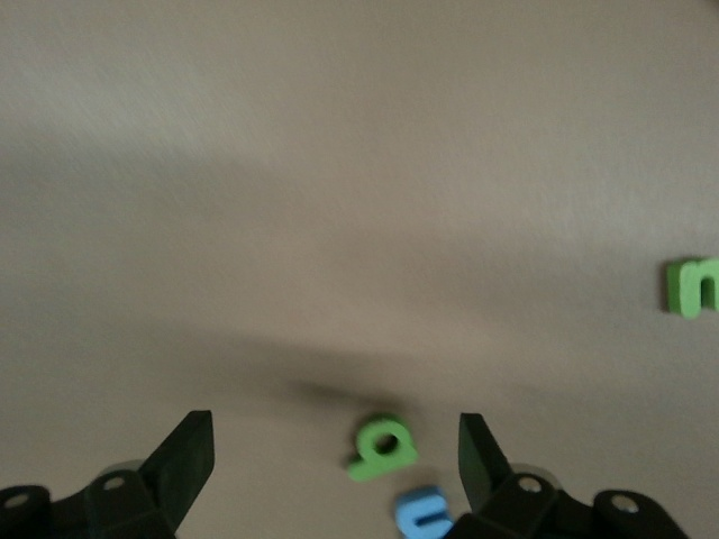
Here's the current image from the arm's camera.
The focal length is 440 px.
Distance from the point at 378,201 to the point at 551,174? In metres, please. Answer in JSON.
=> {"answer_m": 0.072}
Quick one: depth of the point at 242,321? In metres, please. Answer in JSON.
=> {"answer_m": 0.187}
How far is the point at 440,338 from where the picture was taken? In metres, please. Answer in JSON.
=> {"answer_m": 0.189}
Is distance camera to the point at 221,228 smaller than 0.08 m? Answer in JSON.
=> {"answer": false}
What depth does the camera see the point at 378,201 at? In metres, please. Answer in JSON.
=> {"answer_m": 0.179}
